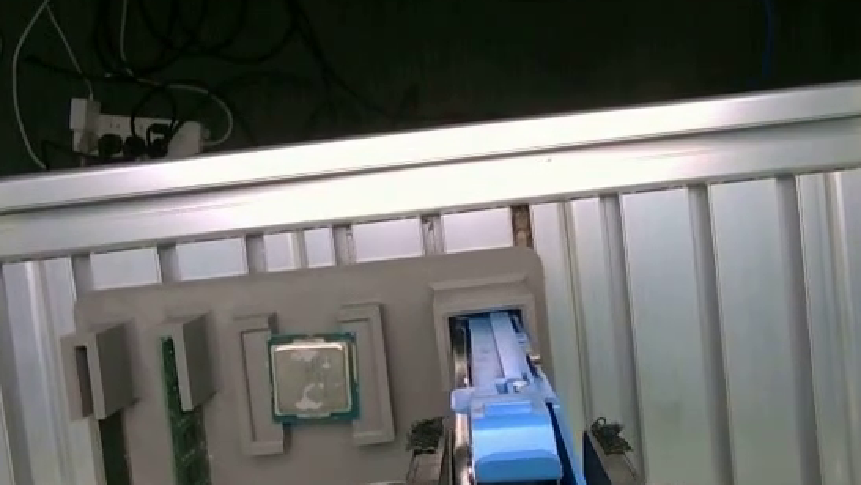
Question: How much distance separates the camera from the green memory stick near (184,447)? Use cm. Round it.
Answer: Estimated at 25 cm.

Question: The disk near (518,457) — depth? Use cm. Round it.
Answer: Approximately 13 cm.

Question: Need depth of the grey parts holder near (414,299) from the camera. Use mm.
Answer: Roughly 270 mm.

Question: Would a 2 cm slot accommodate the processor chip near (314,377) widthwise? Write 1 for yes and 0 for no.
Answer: 0

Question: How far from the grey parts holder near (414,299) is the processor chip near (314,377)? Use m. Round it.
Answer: Around 0.05 m, point to point.

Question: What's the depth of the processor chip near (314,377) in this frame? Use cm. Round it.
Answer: Depth: 26 cm.

